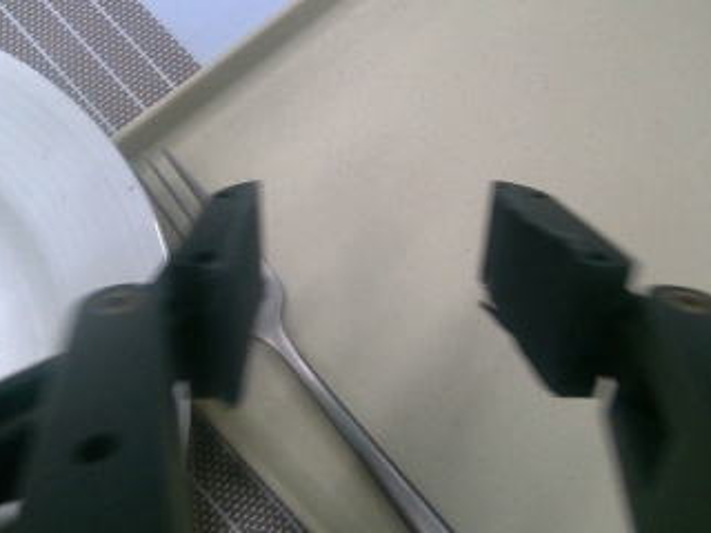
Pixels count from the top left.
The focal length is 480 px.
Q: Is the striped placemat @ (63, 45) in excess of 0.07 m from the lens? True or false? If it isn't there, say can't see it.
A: True
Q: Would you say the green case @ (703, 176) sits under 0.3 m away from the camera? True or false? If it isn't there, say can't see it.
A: can't see it
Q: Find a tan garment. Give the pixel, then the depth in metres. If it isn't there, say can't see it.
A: can't see it
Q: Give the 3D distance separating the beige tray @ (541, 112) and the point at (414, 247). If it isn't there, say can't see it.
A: Approx. 0.071 m
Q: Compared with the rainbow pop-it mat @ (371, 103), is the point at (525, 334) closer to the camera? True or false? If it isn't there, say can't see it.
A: can't see it
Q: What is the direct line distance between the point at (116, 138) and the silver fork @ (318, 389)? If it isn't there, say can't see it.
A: Approx. 0.101 m
